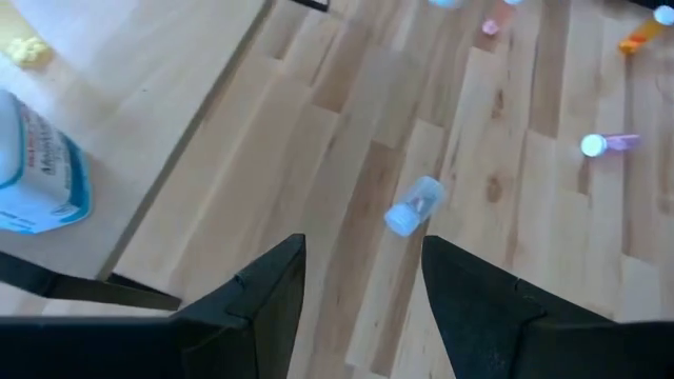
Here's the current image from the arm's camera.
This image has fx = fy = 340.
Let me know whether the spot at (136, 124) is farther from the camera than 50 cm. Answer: No
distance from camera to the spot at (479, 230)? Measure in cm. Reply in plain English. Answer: 37.3 cm, roughly.
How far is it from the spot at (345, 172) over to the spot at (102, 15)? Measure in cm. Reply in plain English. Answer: 24.6 cm or so.
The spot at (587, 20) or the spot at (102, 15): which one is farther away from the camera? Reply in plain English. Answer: Farther: the spot at (587, 20)
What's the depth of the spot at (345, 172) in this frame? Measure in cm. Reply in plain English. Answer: I'd estimate 37.9 cm.
